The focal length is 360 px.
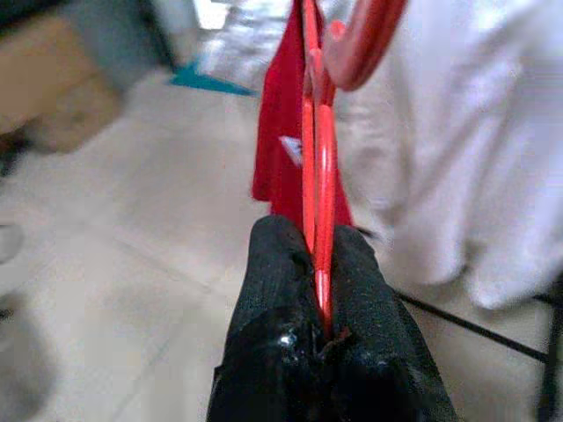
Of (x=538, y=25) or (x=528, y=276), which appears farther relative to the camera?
(x=528, y=276)

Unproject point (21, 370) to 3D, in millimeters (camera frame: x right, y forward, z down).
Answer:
(-660, 917, 428)

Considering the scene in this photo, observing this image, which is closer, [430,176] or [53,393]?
[430,176]

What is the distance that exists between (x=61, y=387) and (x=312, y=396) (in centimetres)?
105.9

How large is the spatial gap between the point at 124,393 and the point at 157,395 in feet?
0.271

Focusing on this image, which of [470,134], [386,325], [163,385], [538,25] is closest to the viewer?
[386,325]

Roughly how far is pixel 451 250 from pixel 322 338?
1.957ft

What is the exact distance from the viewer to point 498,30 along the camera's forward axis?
0.321m

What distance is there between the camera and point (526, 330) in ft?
2.686

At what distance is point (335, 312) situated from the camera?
64 mm

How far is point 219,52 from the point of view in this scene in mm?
488

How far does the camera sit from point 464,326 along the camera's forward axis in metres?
0.829

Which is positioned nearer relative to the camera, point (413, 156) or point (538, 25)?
point (538, 25)

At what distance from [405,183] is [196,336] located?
24.93 inches

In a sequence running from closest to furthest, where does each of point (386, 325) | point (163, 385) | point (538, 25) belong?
point (386, 325) → point (538, 25) → point (163, 385)

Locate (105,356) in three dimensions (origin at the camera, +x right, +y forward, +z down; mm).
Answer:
(-438, 898, 385)

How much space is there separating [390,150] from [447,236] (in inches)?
7.27

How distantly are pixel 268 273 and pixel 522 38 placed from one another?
0.379 meters

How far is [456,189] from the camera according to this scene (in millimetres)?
501

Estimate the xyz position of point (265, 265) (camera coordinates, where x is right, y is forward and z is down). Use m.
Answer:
(-0.003, 0.069, 0.012)

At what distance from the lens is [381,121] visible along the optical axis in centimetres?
46.4

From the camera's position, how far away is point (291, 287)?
0.209ft

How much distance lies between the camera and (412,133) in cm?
51.6
